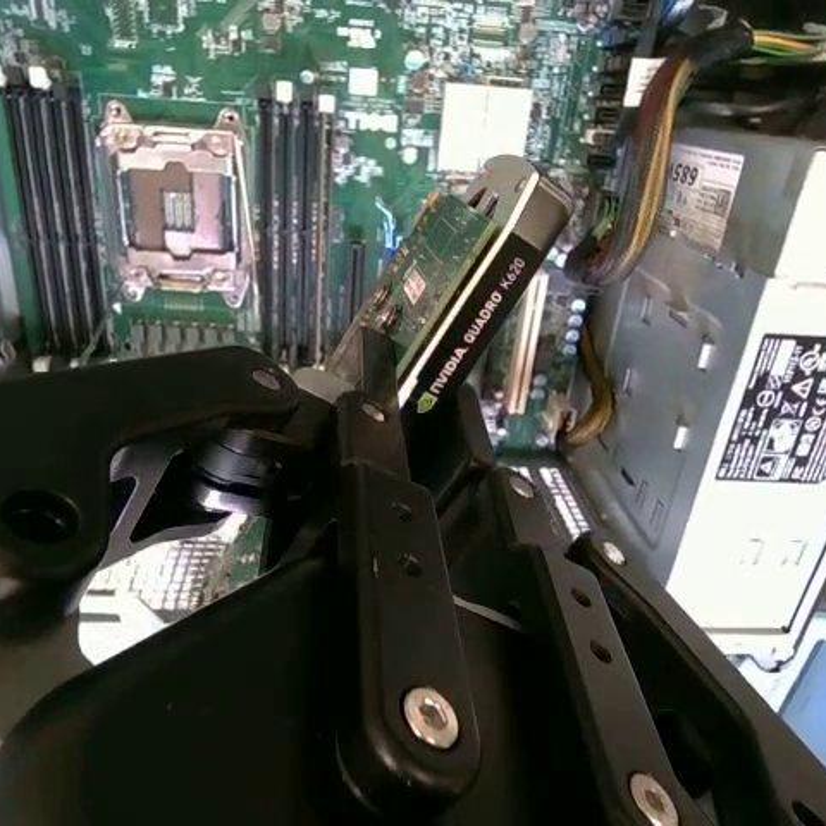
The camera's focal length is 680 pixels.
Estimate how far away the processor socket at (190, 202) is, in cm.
35.8
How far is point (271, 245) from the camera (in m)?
0.367
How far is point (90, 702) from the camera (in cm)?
5.9
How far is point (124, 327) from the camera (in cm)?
38.6
